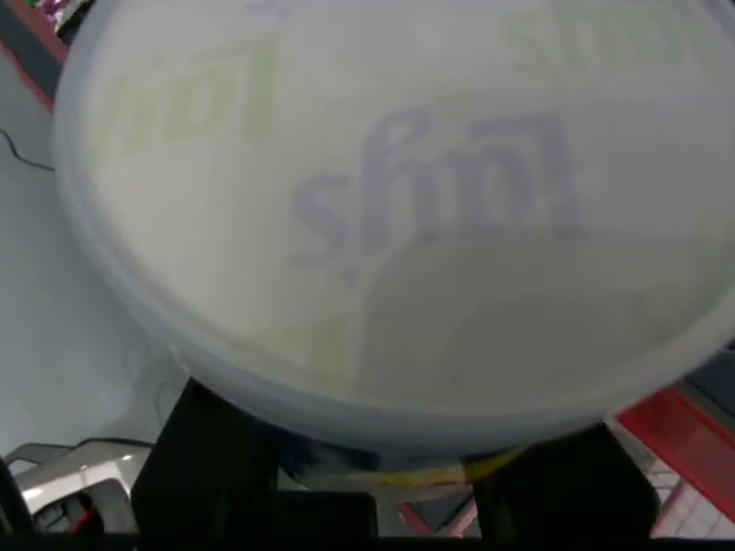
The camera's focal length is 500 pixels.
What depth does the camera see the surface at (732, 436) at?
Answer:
25.9 cm
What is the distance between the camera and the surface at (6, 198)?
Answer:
129.0 cm
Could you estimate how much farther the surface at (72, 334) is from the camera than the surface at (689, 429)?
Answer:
89.8 cm
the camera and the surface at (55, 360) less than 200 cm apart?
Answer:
yep
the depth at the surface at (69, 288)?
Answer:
121.0 cm
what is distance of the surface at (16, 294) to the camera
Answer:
119.6 cm
